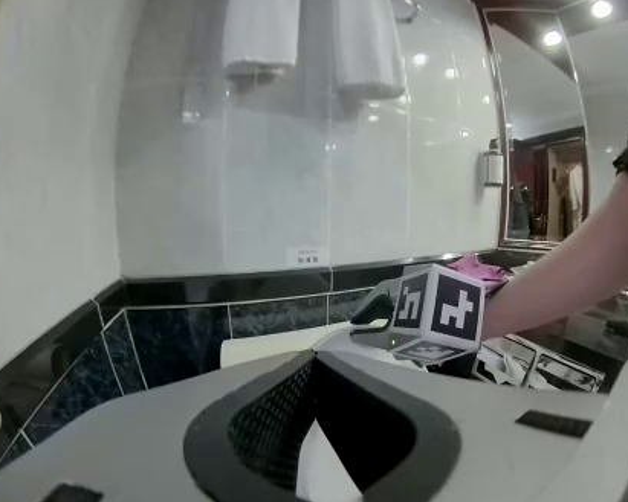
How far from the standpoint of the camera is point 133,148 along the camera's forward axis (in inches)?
14.24

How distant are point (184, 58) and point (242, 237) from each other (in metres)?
0.40

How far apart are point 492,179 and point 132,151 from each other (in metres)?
0.98

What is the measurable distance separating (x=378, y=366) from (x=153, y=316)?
1.692 feet

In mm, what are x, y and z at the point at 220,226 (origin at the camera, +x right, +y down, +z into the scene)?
(-189, -48, 448)

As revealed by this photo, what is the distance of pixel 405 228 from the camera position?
59.5 centimetres

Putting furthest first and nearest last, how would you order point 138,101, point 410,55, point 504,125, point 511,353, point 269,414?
point 504,125
point 410,55
point 511,353
point 138,101
point 269,414

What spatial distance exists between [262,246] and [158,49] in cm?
48.9

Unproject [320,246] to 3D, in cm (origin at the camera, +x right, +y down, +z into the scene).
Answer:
(1.4, -1.0, 52.5)

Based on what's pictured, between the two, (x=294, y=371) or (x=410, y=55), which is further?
(x=410, y=55)

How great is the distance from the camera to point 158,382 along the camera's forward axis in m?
0.46

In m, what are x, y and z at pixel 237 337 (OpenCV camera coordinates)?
(-0.175, 0.202, 0.505)

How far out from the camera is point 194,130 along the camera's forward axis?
0.39 metres

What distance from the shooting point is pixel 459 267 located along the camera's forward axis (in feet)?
2.11

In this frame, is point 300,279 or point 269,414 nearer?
point 269,414

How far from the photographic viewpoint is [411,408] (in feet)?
0.20

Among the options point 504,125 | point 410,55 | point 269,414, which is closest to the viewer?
point 269,414

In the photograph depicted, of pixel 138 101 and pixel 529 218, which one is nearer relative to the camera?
pixel 138 101

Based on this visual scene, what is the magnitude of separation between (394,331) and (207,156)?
441mm

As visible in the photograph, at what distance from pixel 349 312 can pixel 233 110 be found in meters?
0.54

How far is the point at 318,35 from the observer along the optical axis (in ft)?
1.38

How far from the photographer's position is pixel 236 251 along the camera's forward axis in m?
0.47

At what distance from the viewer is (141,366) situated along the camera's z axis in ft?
1.45
